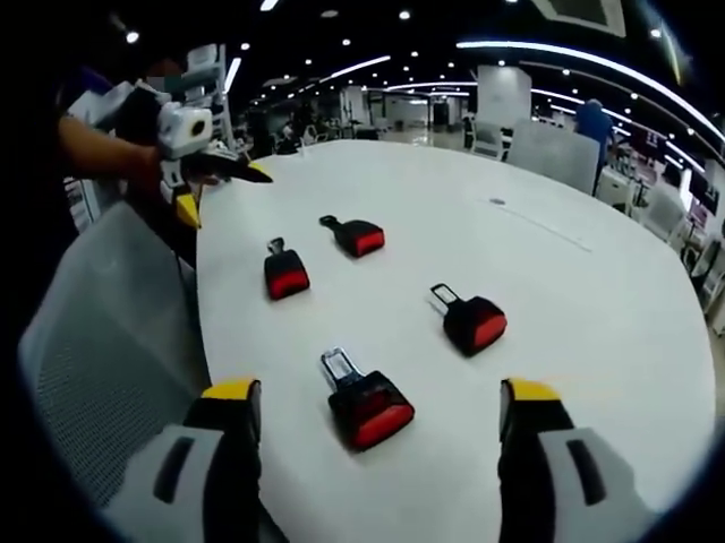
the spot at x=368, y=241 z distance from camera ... 31.8 centimeters
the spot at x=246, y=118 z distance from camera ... 446.5 centimeters
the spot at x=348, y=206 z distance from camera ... 47.8 centimeters
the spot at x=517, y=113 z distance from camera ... 313.7 centimeters
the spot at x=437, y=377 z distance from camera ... 18.1 centimeters
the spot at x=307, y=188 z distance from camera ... 62.0 centimeters
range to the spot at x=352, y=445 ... 13.3 centimeters
